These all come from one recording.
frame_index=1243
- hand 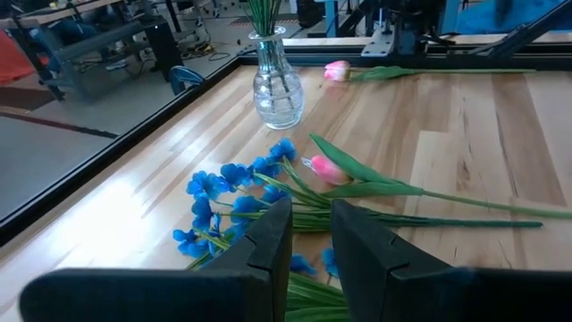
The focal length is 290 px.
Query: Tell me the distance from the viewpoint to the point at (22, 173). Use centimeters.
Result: Approximately 222 cm.
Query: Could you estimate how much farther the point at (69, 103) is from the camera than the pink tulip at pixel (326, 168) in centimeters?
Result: Approximately 292 cm.
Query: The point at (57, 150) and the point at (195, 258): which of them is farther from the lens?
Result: The point at (57, 150).
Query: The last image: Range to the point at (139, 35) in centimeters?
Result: Approximately 358 cm.
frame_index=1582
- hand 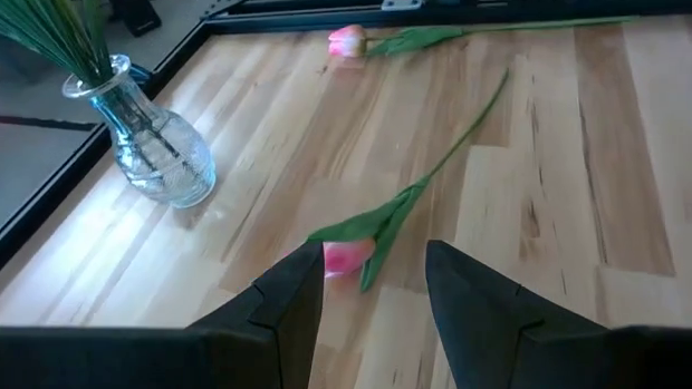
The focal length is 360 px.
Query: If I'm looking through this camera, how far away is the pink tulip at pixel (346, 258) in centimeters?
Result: Approximately 25 cm.
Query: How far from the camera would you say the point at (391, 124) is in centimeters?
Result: Approximately 36 cm.
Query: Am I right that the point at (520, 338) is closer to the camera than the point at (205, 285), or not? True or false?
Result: True.
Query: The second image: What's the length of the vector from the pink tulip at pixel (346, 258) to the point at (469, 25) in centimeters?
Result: Approximately 34 cm.
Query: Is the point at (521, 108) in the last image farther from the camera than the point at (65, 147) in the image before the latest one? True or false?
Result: False.
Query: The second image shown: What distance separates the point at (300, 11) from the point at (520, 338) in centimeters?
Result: Approximately 54 cm.
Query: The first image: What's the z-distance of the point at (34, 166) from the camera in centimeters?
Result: Approximately 227 cm.
